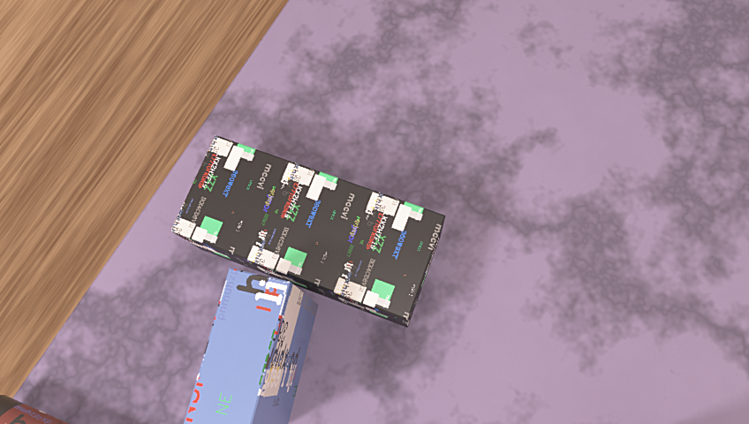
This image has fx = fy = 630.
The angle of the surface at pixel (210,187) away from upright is 90 degrees.
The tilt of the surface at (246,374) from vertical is 90 degrees.
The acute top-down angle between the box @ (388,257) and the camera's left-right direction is 21 degrees.
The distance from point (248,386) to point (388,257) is 10.5 centimetres.
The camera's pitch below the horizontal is 75 degrees.
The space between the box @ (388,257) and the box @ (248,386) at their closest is 0.7 centimetres.
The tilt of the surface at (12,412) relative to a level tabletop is 60 degrees.
